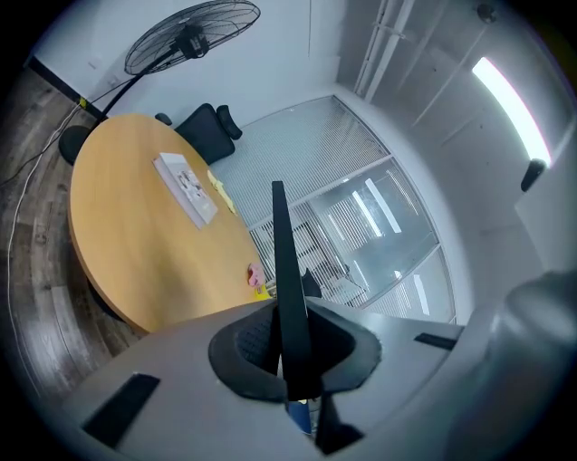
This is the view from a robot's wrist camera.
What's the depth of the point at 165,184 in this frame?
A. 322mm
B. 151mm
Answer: A
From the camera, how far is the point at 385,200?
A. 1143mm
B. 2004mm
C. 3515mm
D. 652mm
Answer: A
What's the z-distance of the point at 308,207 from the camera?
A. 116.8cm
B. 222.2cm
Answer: A
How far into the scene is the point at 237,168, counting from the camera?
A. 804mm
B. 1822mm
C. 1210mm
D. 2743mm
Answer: C
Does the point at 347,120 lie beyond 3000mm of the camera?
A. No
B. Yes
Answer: A
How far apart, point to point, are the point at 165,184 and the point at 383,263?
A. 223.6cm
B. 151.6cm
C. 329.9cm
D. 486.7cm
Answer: B
